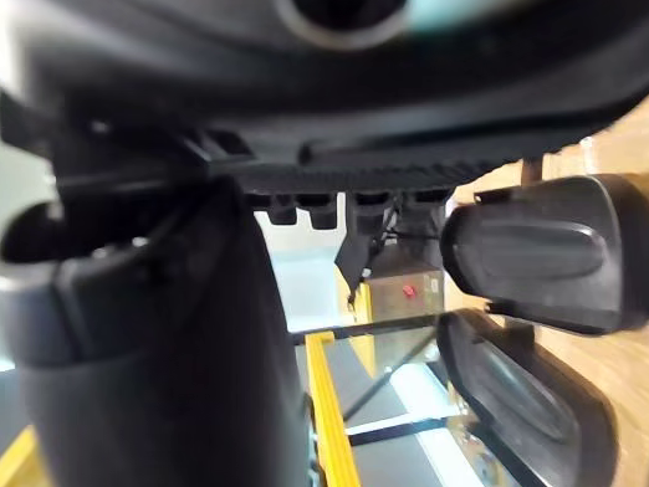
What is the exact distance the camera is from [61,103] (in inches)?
2.04

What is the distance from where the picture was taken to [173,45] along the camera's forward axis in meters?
0.046

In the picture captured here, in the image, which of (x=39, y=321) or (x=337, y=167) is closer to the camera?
(x=39, y=321)

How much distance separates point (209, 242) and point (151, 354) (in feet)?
0.057

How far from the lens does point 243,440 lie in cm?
6.1

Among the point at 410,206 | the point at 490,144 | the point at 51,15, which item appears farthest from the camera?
the point at 410,206

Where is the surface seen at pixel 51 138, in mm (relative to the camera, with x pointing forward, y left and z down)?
(54, 40, -15)

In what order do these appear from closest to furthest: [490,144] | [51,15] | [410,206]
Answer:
[51,15]
[490,144]
[410,206]

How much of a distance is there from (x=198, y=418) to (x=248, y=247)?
28 mm

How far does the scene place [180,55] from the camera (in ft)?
0.155

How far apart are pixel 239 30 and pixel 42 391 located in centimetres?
5.3

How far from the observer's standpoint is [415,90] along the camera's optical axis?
54mm

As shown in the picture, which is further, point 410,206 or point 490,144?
point 410,206

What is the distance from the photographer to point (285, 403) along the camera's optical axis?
7.2 cm

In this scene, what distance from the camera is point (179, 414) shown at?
0.171 feet

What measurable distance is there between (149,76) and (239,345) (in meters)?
0.041

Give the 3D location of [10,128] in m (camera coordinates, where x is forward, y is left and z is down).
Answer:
(0.059, 0.051, -0.019)

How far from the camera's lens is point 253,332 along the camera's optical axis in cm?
6.3

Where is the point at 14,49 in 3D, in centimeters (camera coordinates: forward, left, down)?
(4.7, 4.0, -2.5)

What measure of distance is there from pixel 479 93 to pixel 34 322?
66 millimetres

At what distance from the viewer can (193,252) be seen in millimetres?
53

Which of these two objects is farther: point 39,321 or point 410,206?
point 410,206
